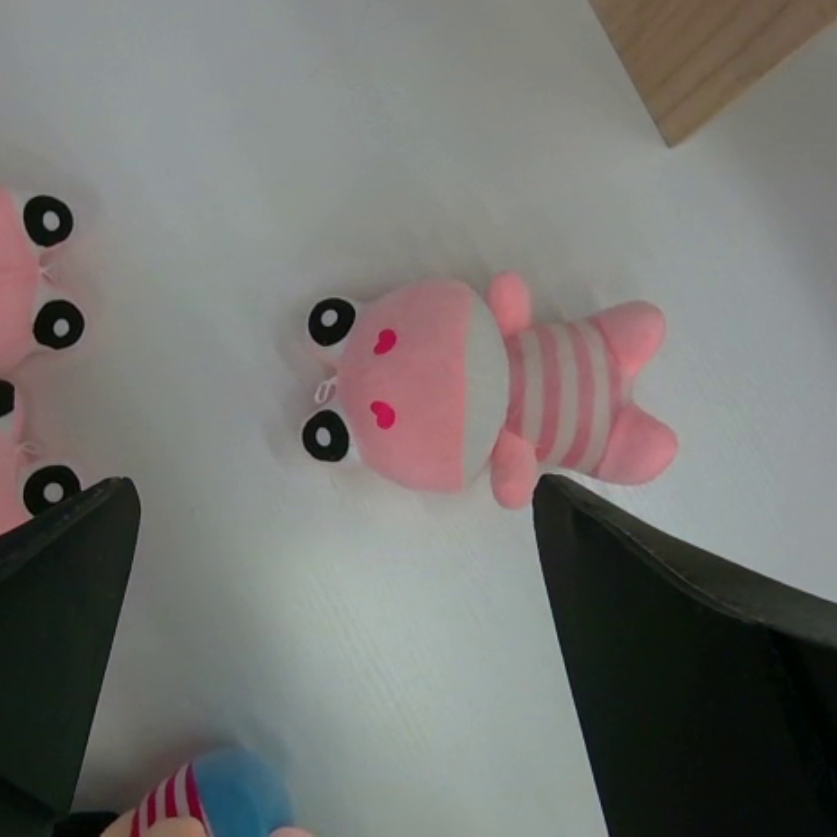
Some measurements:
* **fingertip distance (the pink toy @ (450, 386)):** 9 in
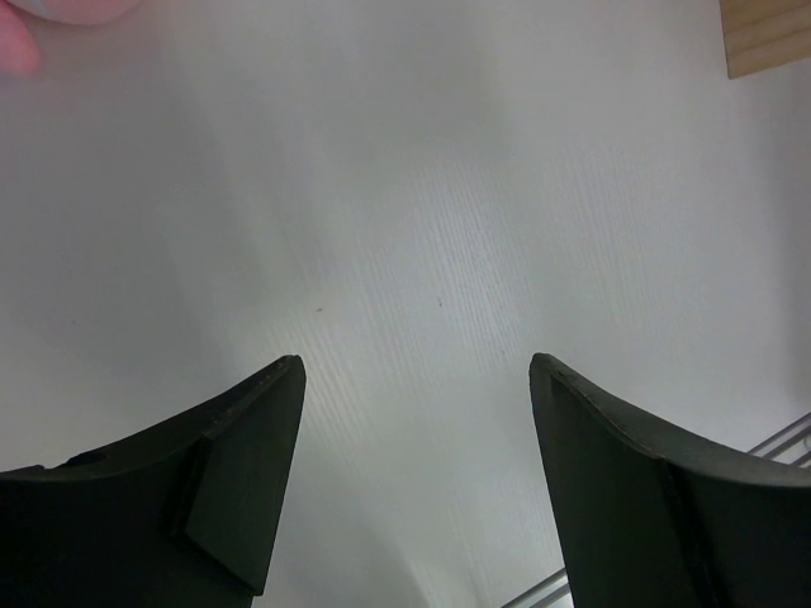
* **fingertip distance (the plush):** 10 in
